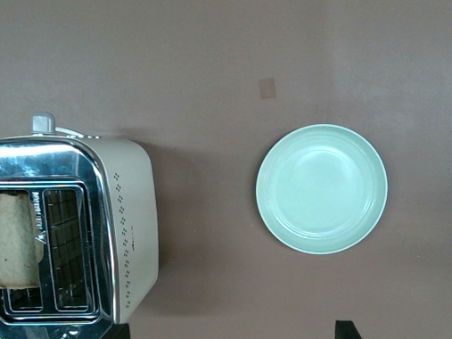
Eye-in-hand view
Someone wants to drag the tan bread slice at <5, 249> to the plate at <322, 177>. Do they drag it right or left in the picture?
1. right
2. left
1
Is a finger opening of 30 cm too small for the plate at <322, 177>?
1. Yes
2. No
2
Relative to the tan bread slice at <5, 249>, where is the toaster at <88, 186> along the camera's left/right, up/down and forward/back axes?
1. left: 8.7 cm, up: 6.7 cm and forward: 0.3 cm
2. right: 8.7 cm, up: 6.7 cm and forward: 0.3 cm
3. right: 8.7 cm, down: 6.7 cm and forward: 0.3 cm
4. left: 8.7 cm, down: 6.7 cm and forward: 0.3 cm
2
From the camera's point of view, does the plate at <322, 177> need to move closer or farther to get to the toaster?
1. closer
2. farther
1
On screen, relative to the tan bread slice, is the plate at <322, 177> up or down?
1. down
2. up
2
